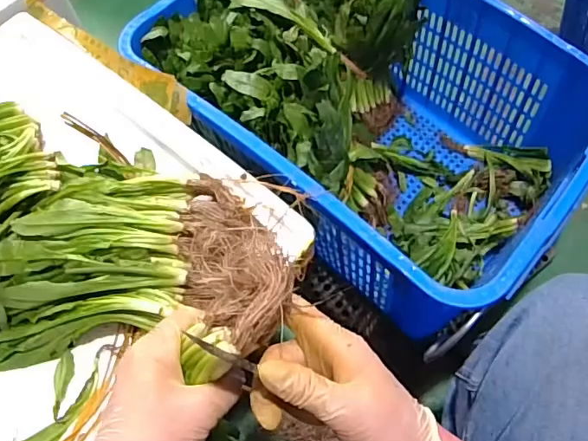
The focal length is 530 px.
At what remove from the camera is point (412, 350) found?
30.03 inches

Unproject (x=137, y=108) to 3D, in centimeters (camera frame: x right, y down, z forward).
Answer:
(-18.1, -13.5, 60.2)

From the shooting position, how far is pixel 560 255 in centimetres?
85.0

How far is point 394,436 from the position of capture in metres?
0.29

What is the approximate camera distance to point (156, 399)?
0.955ft

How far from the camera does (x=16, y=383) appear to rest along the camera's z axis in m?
0.48

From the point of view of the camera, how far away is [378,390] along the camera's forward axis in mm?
297

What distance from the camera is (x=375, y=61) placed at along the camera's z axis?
843 millimetres

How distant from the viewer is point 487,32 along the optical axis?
2.391 ft

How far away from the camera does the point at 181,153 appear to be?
22.28 inches
